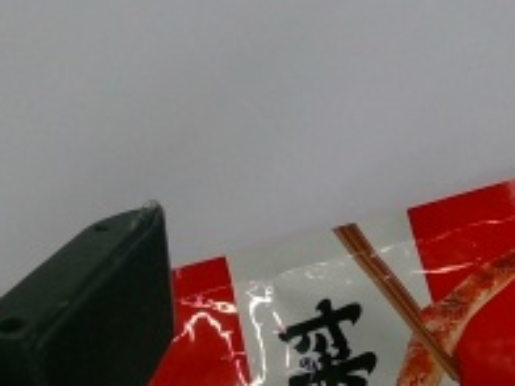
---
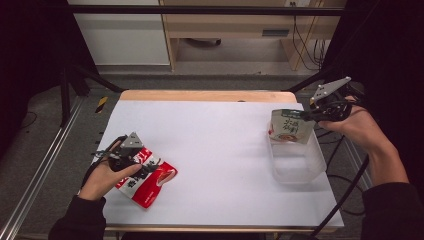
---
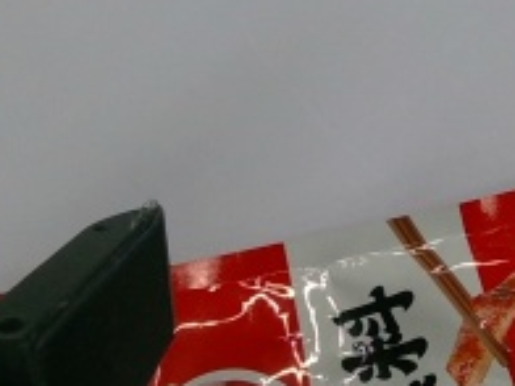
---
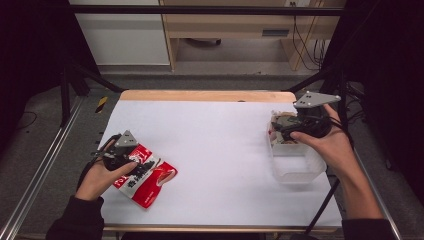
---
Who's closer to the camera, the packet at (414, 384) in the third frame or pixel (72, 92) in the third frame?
Looks like the packet at (414, 384) in the third frame.
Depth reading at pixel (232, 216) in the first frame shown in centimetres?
Around 20.0 centimeters.
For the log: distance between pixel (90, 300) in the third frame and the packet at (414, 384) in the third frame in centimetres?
Roughly 11.4 centimeters in a straight line.
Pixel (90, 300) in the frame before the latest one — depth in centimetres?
Pixel (90, 300) in the frame before the latest one sits about 7.6 centimeters away.
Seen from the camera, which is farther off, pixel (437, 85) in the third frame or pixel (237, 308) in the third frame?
The more distant is pixel (437, 85) in the third frame.
